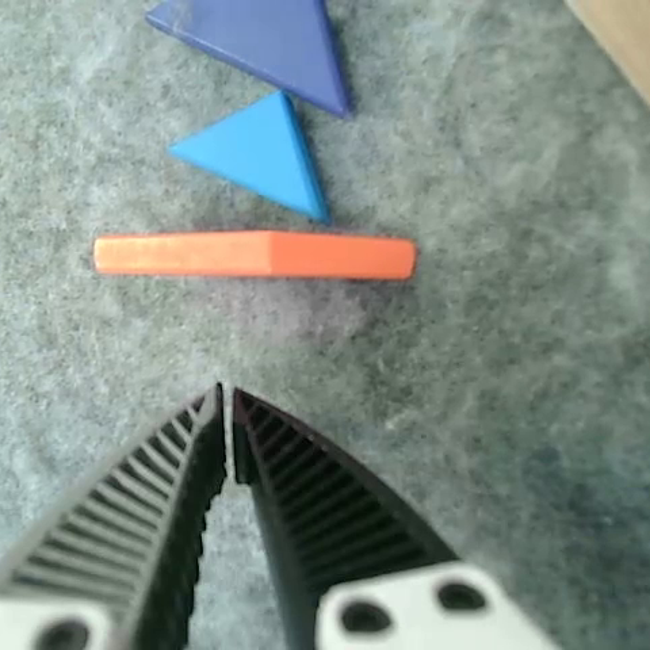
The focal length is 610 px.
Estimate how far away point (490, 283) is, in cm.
15.1
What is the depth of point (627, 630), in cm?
13.9
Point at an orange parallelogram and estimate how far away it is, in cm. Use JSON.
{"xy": [255, 256], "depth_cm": 13.7}
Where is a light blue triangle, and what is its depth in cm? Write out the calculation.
Location: (256, 152)
Endpoints: (247, 188), (288, 99)
Span in pixels = sqrt((288 - 247)**2 + (188 - 99)**2) = 98 px
Actual span ~ 2.6 cm
Distance from the camera = focal length * actual span / span in pixels = 610 * 2.6 / 98 = 16.2 cm
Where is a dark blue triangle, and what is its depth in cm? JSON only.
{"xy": [260, 41], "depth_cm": 16.6}
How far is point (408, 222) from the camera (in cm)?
15.9
